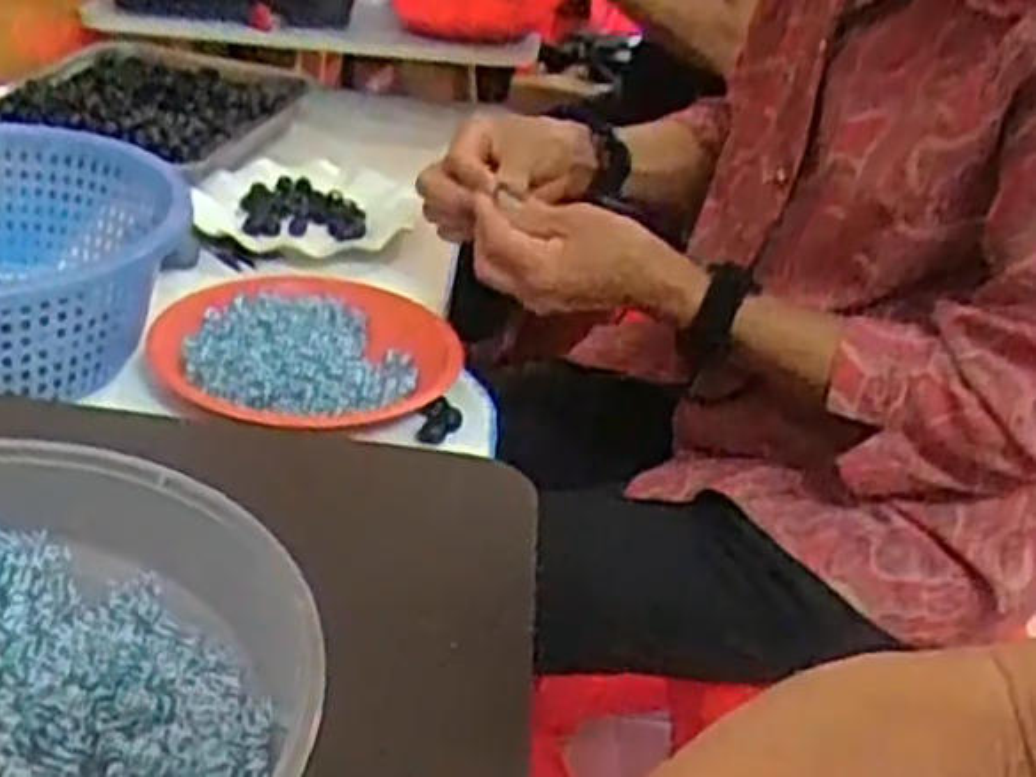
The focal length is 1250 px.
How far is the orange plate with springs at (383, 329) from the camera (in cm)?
78.2
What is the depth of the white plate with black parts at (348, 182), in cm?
99.0
